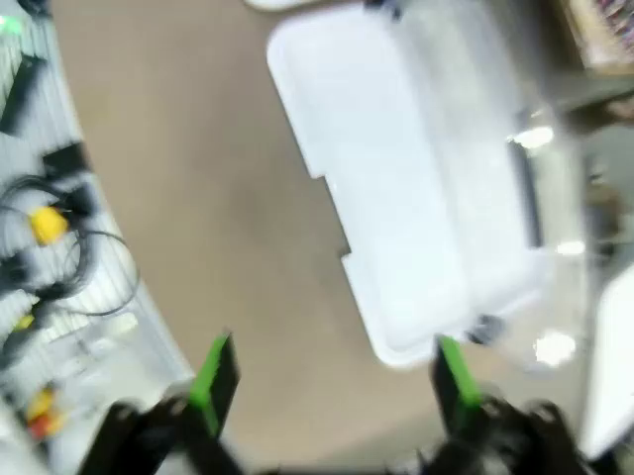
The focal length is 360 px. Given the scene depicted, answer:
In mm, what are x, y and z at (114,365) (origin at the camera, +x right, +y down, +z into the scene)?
(-345, 200, 518)

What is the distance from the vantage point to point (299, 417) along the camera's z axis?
50.2cm

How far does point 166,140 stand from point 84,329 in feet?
1.355

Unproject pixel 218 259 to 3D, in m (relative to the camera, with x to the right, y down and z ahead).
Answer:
(-0.122, 0.015, 0.427)

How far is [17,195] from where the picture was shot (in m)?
0.466

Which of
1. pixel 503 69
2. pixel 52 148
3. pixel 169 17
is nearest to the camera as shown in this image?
pixel 169 17

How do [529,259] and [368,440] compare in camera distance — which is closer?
[529,259]

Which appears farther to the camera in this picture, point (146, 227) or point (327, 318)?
point (327, 318)

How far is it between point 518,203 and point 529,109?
0.466 ft

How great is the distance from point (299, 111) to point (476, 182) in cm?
25.3

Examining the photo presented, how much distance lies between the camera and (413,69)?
39.8 cm

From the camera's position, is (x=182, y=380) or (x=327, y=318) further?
(x=182, y=380)

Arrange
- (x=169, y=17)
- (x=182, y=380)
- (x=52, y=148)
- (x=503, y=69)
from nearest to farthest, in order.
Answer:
(x=169, y=17), (x=503, y=69), (x=52, y=148), (x=182, y=380)

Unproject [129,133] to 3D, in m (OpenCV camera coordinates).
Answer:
(-0.225, -0.137, 0.372)

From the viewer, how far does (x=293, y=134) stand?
15.93 inches

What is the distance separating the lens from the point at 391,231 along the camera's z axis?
445 mm

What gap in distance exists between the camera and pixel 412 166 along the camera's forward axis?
430 millimetres

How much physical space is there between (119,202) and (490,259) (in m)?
0.506

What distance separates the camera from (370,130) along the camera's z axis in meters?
0.411

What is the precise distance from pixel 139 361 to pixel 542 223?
2.076ft

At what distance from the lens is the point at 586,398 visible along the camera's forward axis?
0.659 metres

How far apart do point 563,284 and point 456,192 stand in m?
0.291

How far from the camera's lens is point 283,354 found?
18.56 inches
